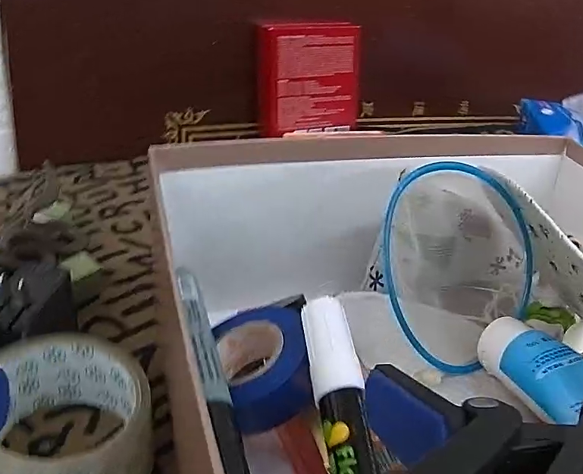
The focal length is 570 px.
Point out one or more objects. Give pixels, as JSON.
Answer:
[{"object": "box", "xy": [171, 294]}, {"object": "clear tape roll", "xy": [68, 430]}]

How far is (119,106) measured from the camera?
49.2 centimetres

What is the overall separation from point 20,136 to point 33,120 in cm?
2.0

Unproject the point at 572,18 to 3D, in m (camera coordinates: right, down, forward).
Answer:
(0.394, -0.289, 0.665)

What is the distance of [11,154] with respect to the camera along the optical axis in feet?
1.577

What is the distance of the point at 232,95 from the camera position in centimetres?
53.2

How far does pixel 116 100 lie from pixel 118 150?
0.049 metres

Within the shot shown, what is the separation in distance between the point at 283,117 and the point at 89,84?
0.588 feet

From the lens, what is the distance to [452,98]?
0.642 meters

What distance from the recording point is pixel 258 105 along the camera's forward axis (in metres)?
0.544

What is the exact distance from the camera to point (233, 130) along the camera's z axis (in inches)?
21.60

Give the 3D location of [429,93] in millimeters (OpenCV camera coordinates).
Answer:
(161, -161, 624)

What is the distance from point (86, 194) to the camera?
1.606 feet

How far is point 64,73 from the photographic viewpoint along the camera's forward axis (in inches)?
17.93
